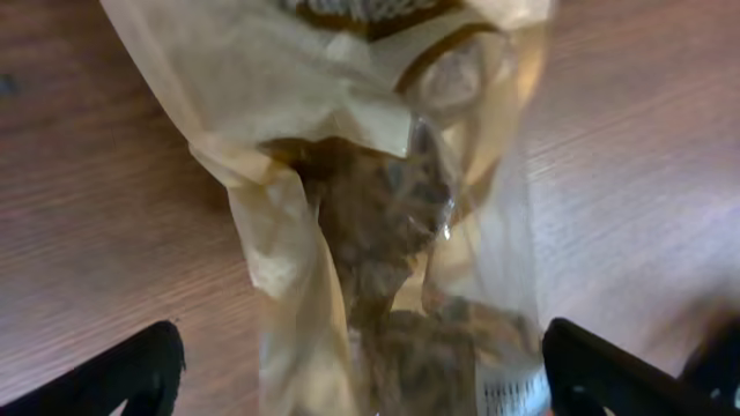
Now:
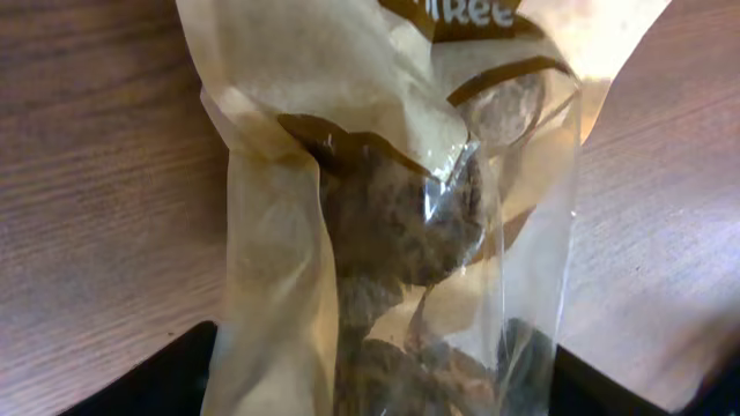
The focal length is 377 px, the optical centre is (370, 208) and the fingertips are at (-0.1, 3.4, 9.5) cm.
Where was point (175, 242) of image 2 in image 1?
[179, 237]
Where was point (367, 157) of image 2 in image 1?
[340, 158]
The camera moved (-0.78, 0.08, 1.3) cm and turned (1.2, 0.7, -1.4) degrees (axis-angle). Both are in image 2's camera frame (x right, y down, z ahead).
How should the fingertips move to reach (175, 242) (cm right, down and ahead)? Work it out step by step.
In image 1: (179, 237)
Lens distortion: small
With the camera's turn undone = (179, 237) rotated by (-1.2, -0.7, 1.4) degrees = (172, 240)
Shift in x = 172 - 175 = -3 px, too small to triangulate
Estimated depth ≈ 11.3 cm
Right of the camera = (x - centre x) * depth / focal length = (175 - 370) * 11.3 / 377 = -5.8 cm
Down from the camera = (y - centre y) * depth / focal length = (242 - 208) * 11.3 / 377 = 1.0 cm
Offset = (right, down, depth) - fingertips = (-5.8, 1.0, 11.3) - (-0.1, 3.4, 9.5) = (-5.7, -2.4, 1.8) cm
Between the fingers? no
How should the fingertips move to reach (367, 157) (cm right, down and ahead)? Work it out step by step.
In image 1: (340, 158)
Lens distortion: small
With the camera's turn undone = (340, 158) rotated by (-1.2, -0.7, 1.4) degrees = (337, 165)
Shift in x = 337 - 367 = -30 px
Pixels from centre = 337 - 370 = -33 px
Depth = (focal length * move right - pixels from centre * move ahead) / shift = (377 * (-0.78) - (-33) * 1.3) / (-30) = (-294.06 - (-42.9)) / (-30) = -251.16 / (-30) = 8.4 cm
Right of the camera = (x - centre x) * depth / focal length = (367 - 370) * 8.4 / 377 = -0.1 cm
Down from the camera = (y - centre y) * depth / focal length = (157 - 208) * 8.4 / 377 = -1.1 cm
Offset = (right, down, depth) - fingertips = (-0.1, -1.1, 8.4) - (-0.1, 3.4, 9.5) = (0.0, -4.5, -1.1) cm
Between the fingers? no
